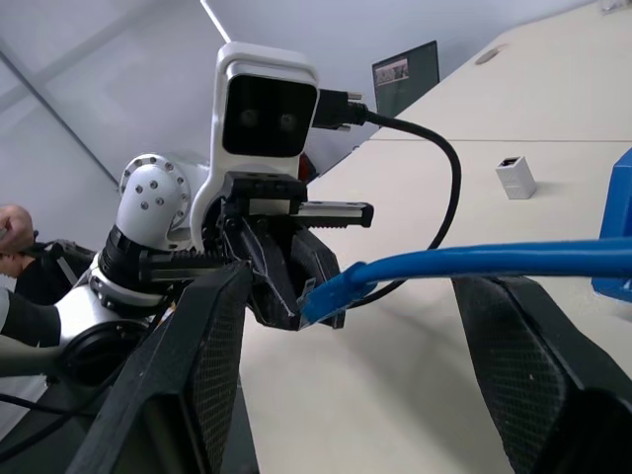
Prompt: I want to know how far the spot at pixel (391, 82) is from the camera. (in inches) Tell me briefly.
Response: Depth: 39.2 in.

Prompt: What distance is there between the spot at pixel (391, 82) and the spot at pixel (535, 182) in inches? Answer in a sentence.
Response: I get 29.5 in.

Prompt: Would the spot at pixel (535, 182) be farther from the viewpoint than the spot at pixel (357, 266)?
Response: yes

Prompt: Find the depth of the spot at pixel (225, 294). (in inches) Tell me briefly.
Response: 3.1 in, roughly.

